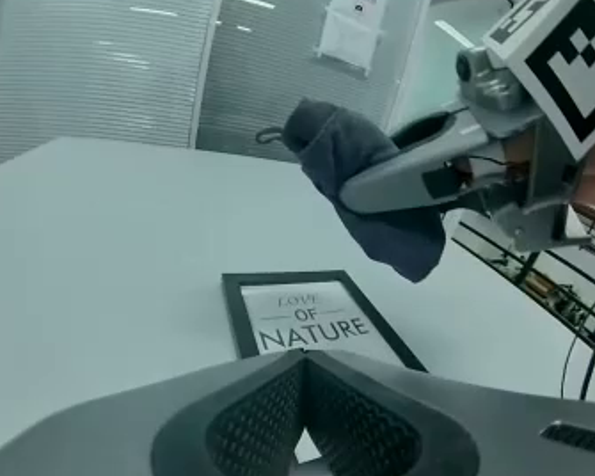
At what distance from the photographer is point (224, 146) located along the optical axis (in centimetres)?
133.8

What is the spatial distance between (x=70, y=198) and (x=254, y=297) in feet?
1.098

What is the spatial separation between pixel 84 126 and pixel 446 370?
1547 millimetres

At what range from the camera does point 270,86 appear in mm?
1264

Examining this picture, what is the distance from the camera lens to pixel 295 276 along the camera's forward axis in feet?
0.976

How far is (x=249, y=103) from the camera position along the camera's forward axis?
1.272m

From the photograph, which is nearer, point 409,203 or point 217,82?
point 409,203

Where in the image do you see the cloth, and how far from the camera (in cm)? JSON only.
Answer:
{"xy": [404, 244], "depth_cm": 16.7}

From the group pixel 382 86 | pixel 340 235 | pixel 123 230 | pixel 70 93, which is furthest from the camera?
pixel 382 86

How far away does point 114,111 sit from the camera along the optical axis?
104.8cm

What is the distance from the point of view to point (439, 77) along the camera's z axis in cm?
206.3

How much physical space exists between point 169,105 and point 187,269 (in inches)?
46.95

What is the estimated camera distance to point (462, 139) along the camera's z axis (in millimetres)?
119

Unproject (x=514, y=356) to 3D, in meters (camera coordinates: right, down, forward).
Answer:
(0.252, 0.141, 0.250)

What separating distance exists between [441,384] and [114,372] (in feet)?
0.622

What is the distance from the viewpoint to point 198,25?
0.996 meters

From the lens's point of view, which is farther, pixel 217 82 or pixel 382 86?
pixel 382 86

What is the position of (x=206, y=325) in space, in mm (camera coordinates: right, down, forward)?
(-75, 73, 211)
